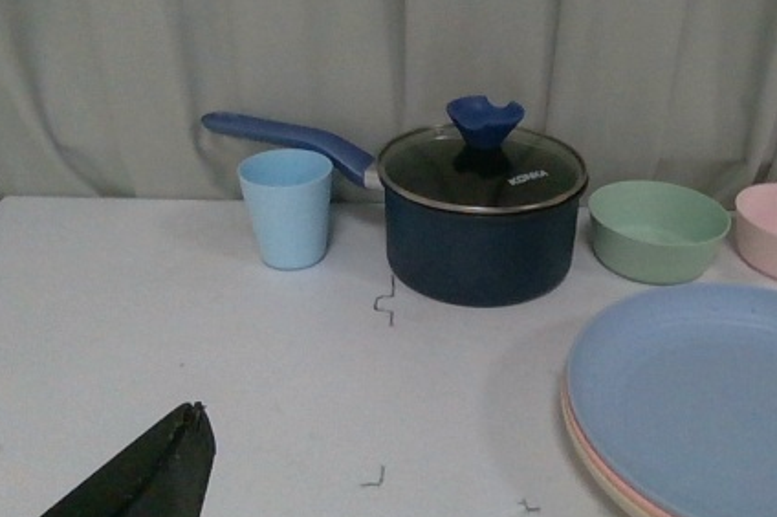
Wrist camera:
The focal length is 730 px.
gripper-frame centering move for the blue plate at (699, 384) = Right: 17.1 cm / down: 24.6 cm
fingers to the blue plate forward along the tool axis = 29.9 cm
